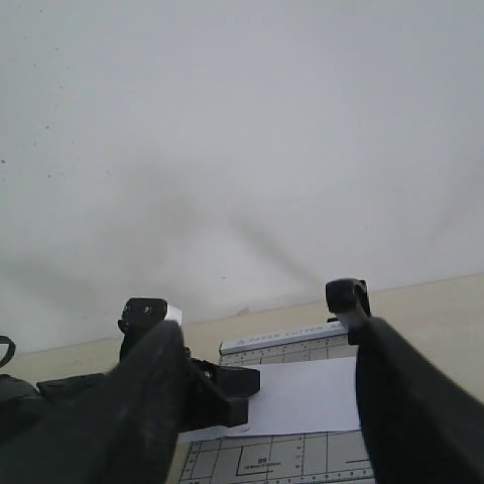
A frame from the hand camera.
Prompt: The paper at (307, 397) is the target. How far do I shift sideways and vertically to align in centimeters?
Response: 3.8 centimetres to the right, 26.7 centimetres down

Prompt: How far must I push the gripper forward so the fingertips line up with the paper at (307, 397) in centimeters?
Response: 30.2 centimetres

